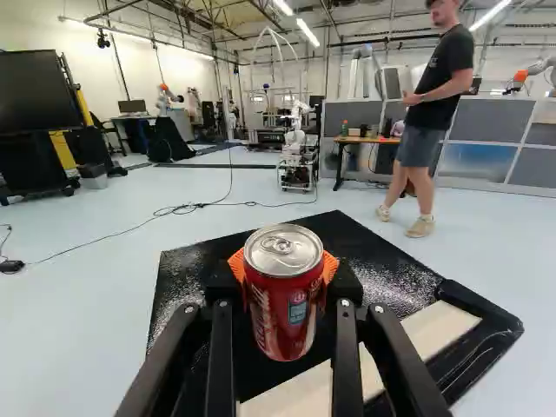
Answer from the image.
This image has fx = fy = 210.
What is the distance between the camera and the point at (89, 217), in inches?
94.0 in
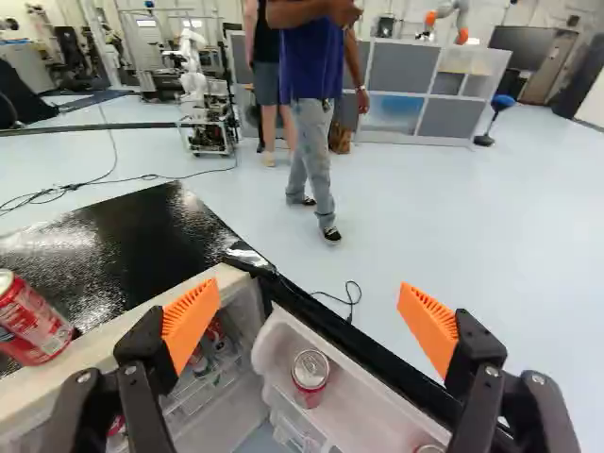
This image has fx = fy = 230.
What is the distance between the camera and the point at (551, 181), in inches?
104.8 in
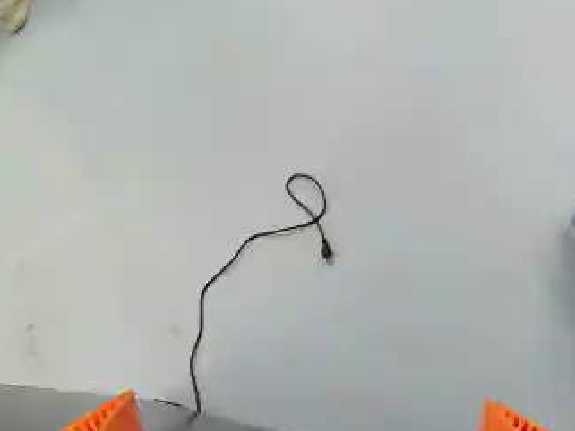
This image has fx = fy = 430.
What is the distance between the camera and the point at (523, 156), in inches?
42.1 in
